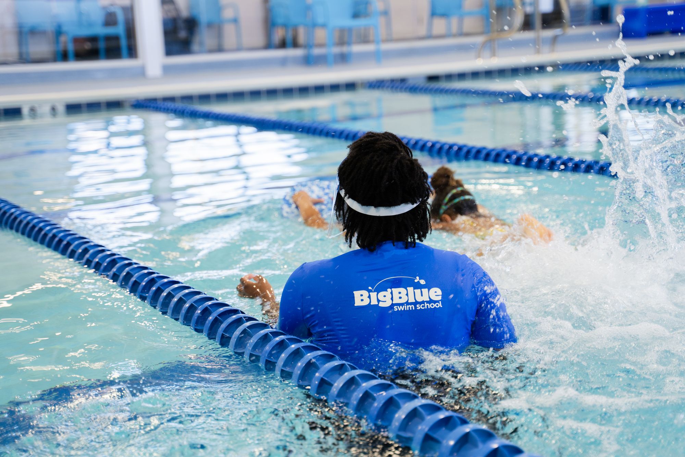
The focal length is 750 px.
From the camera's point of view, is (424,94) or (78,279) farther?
(424,94)

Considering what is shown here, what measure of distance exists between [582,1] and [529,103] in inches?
238

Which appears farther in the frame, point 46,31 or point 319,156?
point 46,31

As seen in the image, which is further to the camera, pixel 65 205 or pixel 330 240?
pixel 65 205

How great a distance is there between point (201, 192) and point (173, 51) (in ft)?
22.4

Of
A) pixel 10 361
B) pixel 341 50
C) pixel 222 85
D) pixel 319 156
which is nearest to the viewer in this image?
pixel 10 361

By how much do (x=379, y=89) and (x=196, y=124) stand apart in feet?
10.6

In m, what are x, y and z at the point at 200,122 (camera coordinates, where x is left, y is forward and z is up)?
(1.52, 8.05, 1.12)

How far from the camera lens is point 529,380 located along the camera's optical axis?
80.4 inches

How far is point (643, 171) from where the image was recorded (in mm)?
3307

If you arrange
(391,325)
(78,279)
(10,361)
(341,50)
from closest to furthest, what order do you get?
(391,325) → (10,361) → (78,279) → (341,50)

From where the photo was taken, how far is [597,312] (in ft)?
8.20

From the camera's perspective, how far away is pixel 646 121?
252 inches

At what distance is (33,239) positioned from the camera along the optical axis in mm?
3979

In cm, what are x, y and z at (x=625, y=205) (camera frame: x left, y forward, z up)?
(-123, 327, 10)

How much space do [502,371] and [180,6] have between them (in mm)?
9967

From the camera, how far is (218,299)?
2.94m

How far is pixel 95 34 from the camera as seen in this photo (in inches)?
416

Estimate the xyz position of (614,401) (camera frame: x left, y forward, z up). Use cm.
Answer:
(-71, 197, -45)

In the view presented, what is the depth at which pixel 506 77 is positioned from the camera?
10961mm

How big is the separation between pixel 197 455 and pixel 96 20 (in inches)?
386

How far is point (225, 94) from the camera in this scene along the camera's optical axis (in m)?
9.83

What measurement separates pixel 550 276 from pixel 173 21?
30.7ft
